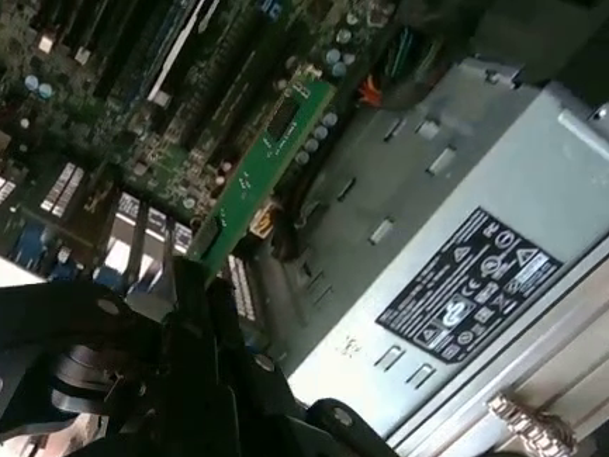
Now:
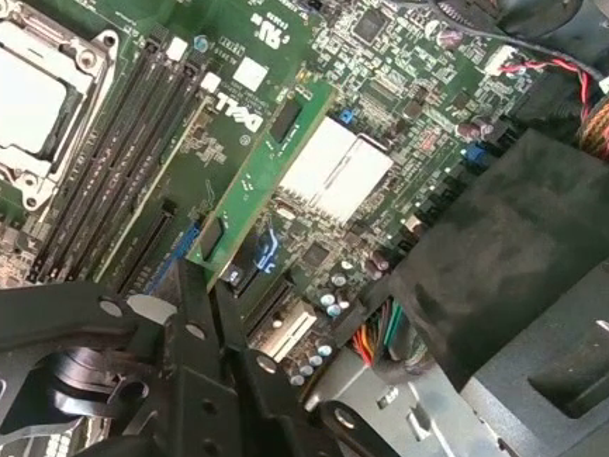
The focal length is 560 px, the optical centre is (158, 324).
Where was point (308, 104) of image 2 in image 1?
out of view
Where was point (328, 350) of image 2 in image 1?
[333, 119]
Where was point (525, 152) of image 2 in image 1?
out of view
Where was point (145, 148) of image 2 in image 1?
out of view
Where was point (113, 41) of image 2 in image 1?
out of view
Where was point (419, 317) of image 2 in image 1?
[429, 13]
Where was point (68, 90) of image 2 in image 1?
out of view
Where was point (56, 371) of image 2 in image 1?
moved
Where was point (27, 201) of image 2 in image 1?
out of view
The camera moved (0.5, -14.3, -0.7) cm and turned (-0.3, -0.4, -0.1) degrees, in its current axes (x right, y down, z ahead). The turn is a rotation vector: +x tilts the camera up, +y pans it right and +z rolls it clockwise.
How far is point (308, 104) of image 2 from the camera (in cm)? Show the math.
Match in image 1: out of view, so can't triangulate
Depth by eye ≈ 15.9 cm
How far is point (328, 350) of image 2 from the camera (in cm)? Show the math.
Match in image 1: (333, 119)
Lens distortion: small
Corrected for the turn = (333, 119) rotated by (0.3, 0.4, 0.1) degrees = (338, 116)
Shift in y = 116 - 350 = -234 px
Pixels from centre = 116 - 324 = -208 px
Depth = (focal length × move down - pixels from centre × move ahead) / shift = (560 × (-14.3) - (-208) × (-0.7)) / (-234) = (-8008 - 145.6) / (-234) = -8153.6 / (-234) = 34.8 cm
